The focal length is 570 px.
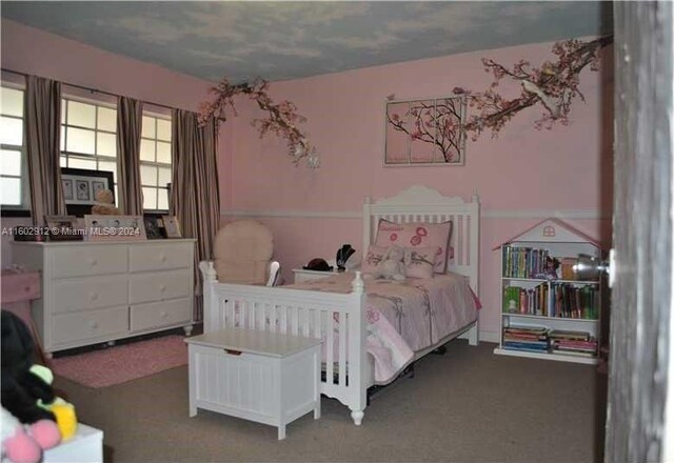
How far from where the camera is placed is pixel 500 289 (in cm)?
466

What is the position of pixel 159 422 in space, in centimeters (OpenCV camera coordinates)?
(-91, 98, 290)

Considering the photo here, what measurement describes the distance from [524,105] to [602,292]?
1509 mm

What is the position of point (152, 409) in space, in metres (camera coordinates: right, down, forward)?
(-1.01, 0.97, 3.09)

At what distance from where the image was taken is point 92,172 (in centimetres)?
474

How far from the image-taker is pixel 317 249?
5.64m

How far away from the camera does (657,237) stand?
19.3 inches

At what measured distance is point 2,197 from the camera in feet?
13.6

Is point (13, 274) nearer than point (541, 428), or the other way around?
point (541, 428)

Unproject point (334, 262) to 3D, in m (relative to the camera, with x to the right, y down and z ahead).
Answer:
(-0.02, 0.29, 5.22)

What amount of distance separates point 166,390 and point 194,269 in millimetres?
2031

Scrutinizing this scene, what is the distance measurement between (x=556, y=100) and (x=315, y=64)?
2.14m

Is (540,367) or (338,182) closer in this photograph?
(540,367)

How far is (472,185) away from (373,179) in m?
0.95

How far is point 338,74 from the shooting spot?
548cm

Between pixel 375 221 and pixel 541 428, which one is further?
pixel 375 221

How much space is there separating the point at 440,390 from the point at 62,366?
8.48 feet

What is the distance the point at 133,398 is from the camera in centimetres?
327

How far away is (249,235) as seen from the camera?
5.35 meters

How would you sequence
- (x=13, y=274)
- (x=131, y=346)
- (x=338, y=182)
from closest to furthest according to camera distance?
(x=13, y=274) → (x=131, y=346) → (x=338, y=182)

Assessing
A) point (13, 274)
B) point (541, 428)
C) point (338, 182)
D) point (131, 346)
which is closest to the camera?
point (541, 428)

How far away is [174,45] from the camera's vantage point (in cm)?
466

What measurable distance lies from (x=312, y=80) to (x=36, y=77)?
8.09 ft
